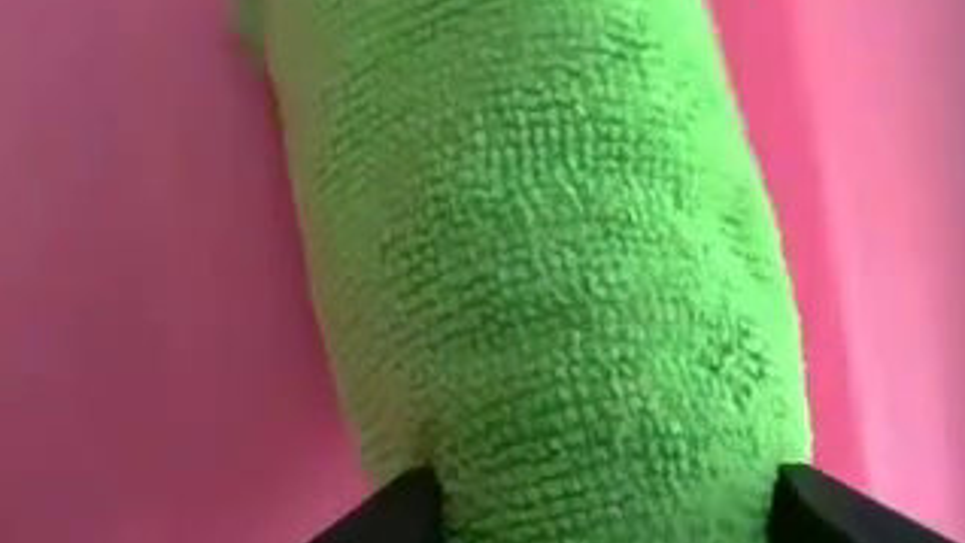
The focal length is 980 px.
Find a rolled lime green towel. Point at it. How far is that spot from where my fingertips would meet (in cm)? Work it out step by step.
Where the fingertips would meet: at (601, 507), depth ≈ 10.9 cm
Rolled lime green towel: at (538, 310), depth ≈ 9.9 cm
Forward = object depth − fingertip depth = 9.9 − 10.9 = -1.0 cm
Right of the fingertips ≈ -0.7 cm
Down from the fingertips ≈ -2.1 cm
Distance = √(forward² + right² + down²) = √((-1.0)² + (-0.7)² + (-2.1)²) = 2.4 cm
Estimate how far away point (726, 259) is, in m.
0.10
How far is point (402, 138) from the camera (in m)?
0.11
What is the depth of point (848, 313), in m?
0.20
